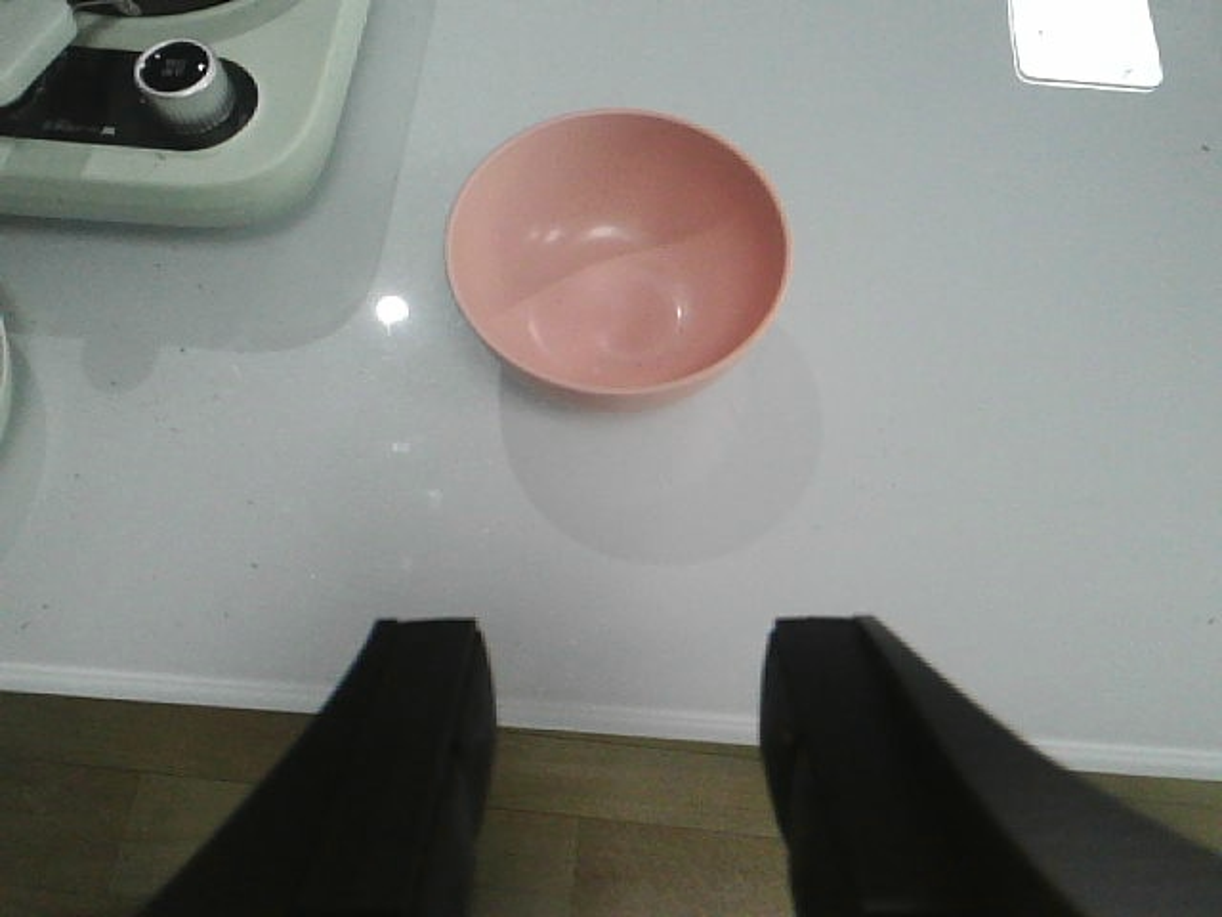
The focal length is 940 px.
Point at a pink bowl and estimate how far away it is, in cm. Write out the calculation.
Pixel: (617, 239)
Opposite edges: (447, 255), (787, 255)
Span in the image = 787 - 447 = 340 px
Real span: about 13.5 cm
Distance from the camera = focal length * real span / span in the image = 940 * 13.5 / 340 = 37.3 cm
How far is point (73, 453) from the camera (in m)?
0.389
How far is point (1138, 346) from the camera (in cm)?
42.2
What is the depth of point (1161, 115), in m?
0.480
